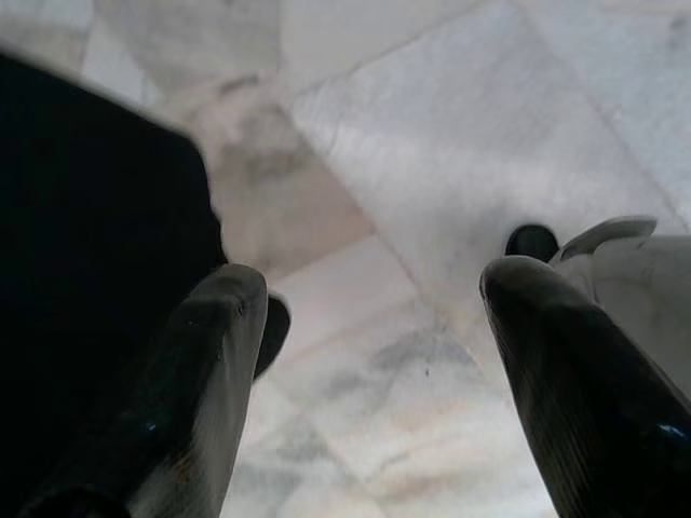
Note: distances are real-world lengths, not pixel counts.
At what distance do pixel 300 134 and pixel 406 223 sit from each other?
0.665 ft

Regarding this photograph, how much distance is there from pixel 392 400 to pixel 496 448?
0.17 meters

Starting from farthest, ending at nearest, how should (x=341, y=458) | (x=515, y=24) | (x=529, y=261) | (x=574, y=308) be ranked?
(x=341, y=458) > (x=515, y=24) > (x=529, y=261) > (x=574, y=308)

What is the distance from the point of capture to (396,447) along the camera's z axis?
0.68 m

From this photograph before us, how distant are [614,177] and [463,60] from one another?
24.8 centimetres

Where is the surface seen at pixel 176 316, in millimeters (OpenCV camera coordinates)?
(-28, 9, 70)

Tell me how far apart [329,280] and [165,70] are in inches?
16.35

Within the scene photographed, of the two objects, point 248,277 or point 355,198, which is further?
point 355,198

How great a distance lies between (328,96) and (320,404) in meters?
0.47

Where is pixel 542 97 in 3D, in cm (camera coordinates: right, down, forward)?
(24.8, -21.1, 56.7)

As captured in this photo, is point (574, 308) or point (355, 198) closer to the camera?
point (574, 308)

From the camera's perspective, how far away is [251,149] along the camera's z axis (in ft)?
2.17

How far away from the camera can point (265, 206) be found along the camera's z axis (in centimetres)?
66.8

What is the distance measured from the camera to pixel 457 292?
2.035 ft

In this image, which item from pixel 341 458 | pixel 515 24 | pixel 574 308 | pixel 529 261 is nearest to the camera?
pixel 574 308

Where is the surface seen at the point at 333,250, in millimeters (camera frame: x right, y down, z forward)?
(-27, -13, 653)

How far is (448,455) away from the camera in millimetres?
662

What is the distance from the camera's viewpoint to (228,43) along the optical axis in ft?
2.13

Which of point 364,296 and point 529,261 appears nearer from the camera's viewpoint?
point 529,261

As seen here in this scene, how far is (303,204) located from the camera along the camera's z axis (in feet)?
2.14

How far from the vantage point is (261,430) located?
2.403 ft

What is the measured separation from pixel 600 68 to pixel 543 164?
134 mm

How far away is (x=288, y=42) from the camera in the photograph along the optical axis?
627mm
